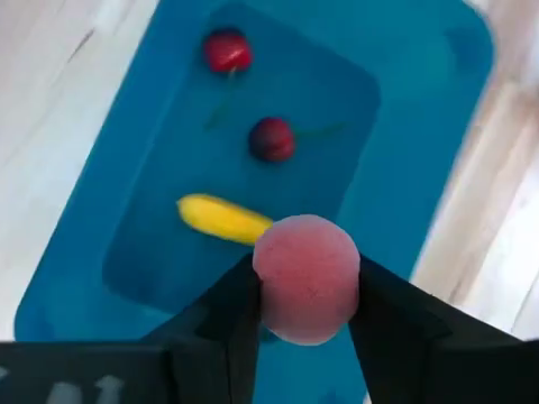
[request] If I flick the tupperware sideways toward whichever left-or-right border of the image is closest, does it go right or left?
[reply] right
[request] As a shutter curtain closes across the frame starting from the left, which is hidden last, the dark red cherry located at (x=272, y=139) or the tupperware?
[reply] the tupperware
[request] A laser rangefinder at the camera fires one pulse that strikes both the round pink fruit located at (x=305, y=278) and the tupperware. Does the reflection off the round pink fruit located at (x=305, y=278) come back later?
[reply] no
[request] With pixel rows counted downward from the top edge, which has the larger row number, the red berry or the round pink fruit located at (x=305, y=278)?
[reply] the round pink fruit
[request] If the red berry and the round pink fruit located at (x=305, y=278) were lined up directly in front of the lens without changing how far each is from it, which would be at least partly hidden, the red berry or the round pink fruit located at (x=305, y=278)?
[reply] the red berry
